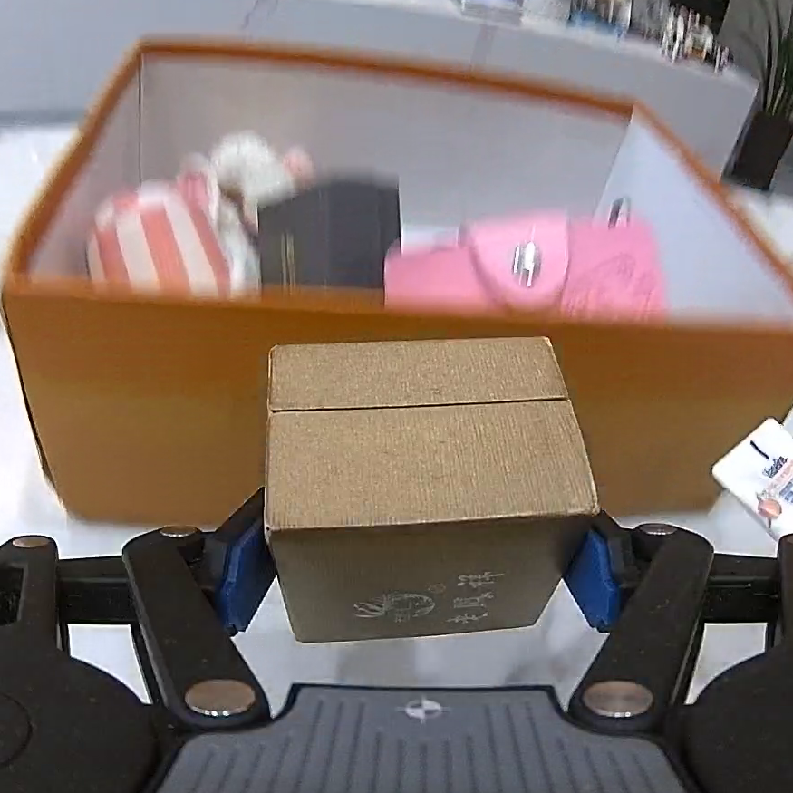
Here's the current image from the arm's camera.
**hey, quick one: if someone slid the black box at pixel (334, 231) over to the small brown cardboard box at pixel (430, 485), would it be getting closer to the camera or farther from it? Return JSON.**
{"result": "closer"}

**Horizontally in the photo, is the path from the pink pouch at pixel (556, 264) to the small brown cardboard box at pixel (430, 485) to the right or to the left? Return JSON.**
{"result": "left"}

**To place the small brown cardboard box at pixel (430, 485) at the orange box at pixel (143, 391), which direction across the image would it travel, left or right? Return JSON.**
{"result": "left"}

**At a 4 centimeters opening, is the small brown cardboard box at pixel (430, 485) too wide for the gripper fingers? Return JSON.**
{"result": true}

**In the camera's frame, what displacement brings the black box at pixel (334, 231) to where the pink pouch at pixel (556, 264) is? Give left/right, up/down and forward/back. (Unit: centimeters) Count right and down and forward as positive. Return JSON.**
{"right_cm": 7.8, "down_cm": 1.2, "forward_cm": -0.5}

